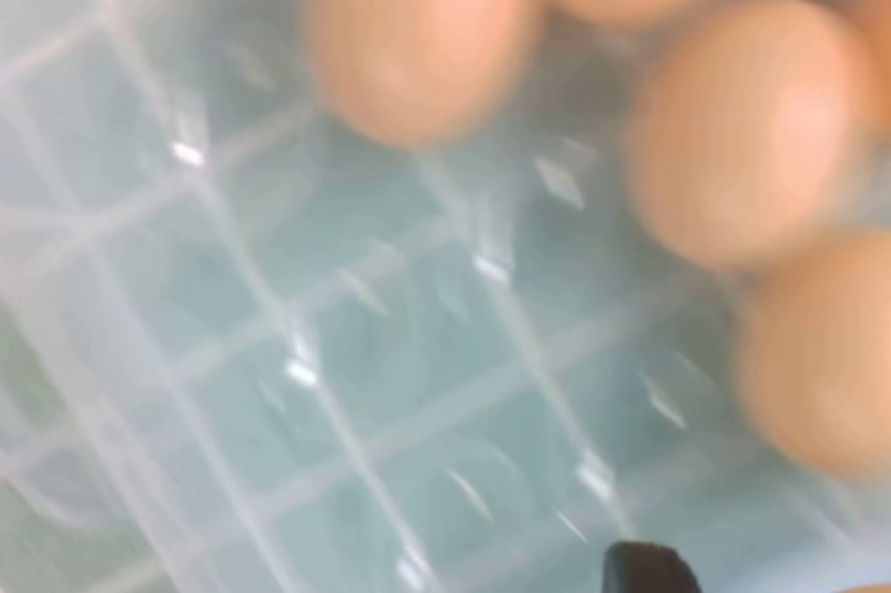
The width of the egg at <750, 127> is 4 centimetres.
